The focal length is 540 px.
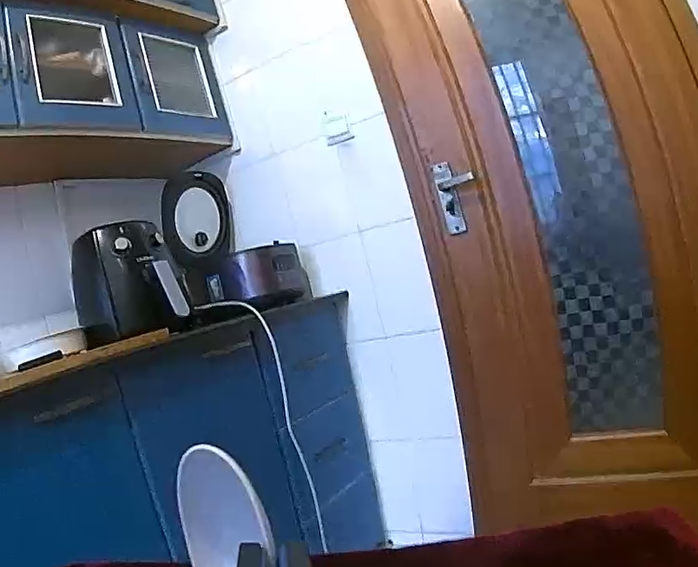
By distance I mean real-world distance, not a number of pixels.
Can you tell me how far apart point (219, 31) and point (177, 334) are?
1.136 meters

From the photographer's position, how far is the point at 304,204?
1.529 meters

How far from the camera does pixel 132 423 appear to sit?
2.722 ft

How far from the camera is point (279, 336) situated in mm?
1242

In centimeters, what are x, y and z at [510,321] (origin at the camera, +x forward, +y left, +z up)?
(127.5, -39.9, -7.9)

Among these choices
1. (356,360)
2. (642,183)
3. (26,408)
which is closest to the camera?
(26,408)

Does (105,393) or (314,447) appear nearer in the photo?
(105,393)

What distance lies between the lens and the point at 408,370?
1.441m

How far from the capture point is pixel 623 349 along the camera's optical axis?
1161 millimetres

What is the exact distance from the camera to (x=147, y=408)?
2.842ft

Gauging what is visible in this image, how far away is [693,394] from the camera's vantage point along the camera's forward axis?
1.075m

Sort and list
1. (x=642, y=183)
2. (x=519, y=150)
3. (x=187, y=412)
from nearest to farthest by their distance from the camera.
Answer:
(x=187, y=412)
(x=642, y=183)
(x=519, y=150)

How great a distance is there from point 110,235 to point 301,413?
619 millimetres

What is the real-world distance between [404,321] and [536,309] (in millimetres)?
365

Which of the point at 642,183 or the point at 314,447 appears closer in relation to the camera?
the point at 642,183

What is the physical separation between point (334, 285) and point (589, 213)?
726mm

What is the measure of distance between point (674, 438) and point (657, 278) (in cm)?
38.5

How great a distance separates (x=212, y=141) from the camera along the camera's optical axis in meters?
1.507

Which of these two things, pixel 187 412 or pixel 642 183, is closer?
pixel 187 412

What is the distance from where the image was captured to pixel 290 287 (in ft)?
4.623

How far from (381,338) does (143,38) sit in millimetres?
1096

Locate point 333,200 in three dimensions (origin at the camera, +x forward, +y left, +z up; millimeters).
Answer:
(1485, 38, 235)

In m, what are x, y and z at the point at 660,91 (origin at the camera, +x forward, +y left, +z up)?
(1.050, -0.733, 0.497)
